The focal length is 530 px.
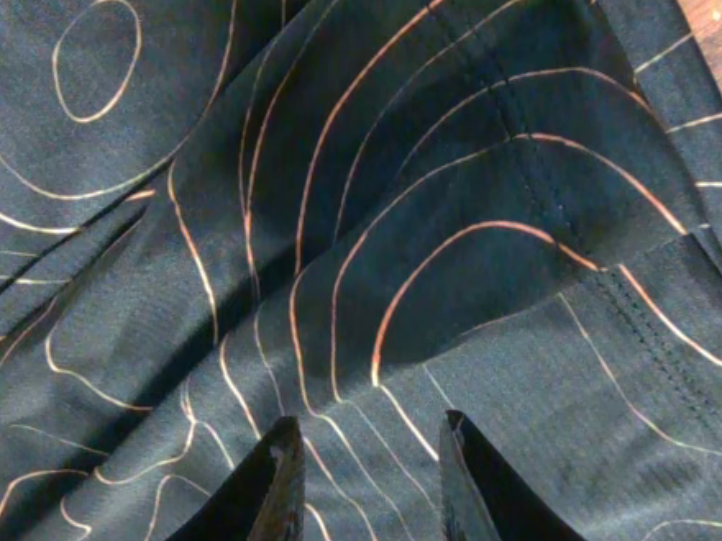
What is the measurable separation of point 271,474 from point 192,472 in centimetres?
7.6

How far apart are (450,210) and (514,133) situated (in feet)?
0.055

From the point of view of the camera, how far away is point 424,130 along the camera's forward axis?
0.096 metres

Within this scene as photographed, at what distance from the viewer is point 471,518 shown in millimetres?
65

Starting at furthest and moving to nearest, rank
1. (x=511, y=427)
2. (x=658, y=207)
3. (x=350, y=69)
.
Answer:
(x=511, y=427) → (x=350, y=69) → (x=658, y=207)

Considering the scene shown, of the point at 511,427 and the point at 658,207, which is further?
the point at 511,427

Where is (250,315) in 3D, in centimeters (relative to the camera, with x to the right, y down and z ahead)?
(-2.4, 1.0, 11.8)

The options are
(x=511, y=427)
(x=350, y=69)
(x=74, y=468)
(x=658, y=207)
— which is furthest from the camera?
(x=74, y=468)

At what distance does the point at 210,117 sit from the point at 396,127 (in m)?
0.037

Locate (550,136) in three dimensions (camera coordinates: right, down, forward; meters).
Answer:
(0.030, -0.021, 0.084)

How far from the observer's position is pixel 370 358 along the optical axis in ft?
0.346

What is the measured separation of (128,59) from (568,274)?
9.2 cm

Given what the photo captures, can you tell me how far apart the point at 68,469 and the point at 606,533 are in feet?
0.472

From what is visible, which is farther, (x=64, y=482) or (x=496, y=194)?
(x=64, y=482)

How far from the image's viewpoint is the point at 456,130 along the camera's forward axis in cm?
9.3

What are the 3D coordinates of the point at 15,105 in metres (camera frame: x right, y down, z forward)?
(-0.073, -0.035, 0.112)

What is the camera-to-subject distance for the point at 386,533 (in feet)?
0.463

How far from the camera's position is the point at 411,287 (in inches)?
3.89

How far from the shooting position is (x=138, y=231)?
11.5cm

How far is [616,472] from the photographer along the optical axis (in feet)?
0.402

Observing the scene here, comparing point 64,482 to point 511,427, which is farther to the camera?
point 64,482

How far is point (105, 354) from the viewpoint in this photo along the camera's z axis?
0.423 feet

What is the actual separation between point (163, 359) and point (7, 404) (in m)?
0.046
